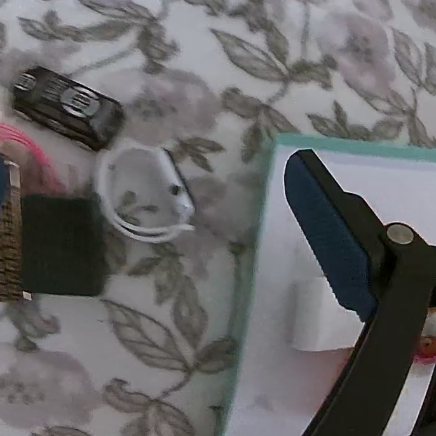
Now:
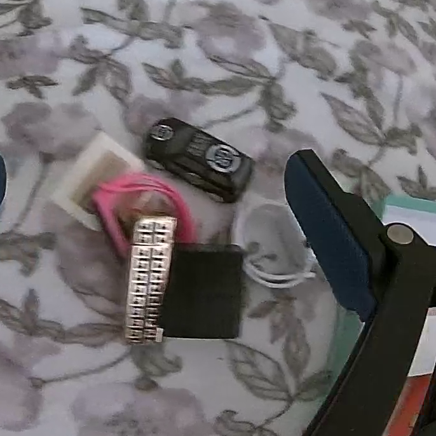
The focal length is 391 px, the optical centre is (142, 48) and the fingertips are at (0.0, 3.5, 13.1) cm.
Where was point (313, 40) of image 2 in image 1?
out of view
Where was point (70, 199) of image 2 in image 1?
out of view
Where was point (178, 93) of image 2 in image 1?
[51, 43]
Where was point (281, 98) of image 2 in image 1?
[161, 38]
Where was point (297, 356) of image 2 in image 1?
[189, 321]
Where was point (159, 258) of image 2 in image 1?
[7, 207]
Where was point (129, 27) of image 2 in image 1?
out of view
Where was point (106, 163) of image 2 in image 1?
out of view
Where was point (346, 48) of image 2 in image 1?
out of view
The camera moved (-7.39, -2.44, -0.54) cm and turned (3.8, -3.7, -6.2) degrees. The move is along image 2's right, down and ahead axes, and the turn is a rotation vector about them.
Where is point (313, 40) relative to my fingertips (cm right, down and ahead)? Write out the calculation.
Same point in image 1: out of view, so can't triangulate
Depth by eye ≈ 29.7 cm
Right of the camera ≈ 13.9 cm
Down from the camera ≈ -0.6 cm
From the fingertips = (right, down, depth) - fingertips = (13.9, -0.6, 29.7) - (0.0, 3.5, 13.1) = (13.9, -4.1, 16.6) cm
Between the fingers? no
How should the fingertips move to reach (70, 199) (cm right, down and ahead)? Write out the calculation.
Same point in image 1: out of view, so can't triangulate
Depth by eye ≈ 20.5 cm
Right of the camera ≈ -4.0 cm
Down from the camera ≈ 8.5 cm
From the fingertips = (right, down, depth) - fingertips = (-4.0, 8.5, 20.5) - (0.0, 3.5, 13.1) = (-4.0, 5.0, 7.4) cm
Between the fingers? no
